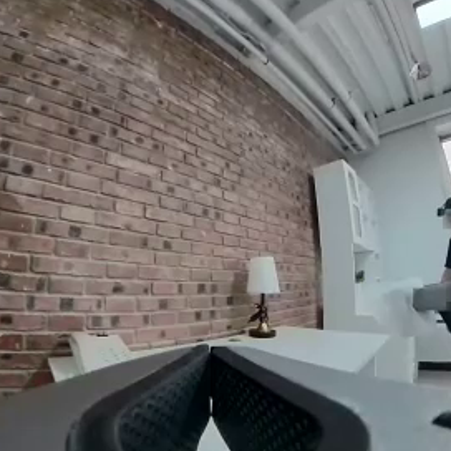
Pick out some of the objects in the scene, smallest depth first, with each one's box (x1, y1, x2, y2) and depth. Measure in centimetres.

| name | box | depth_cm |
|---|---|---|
| table lamp | [247, 257, 280, 338] | 112.8 |
| white cabinet | [323, 161, 378, 252] | 186.0 |

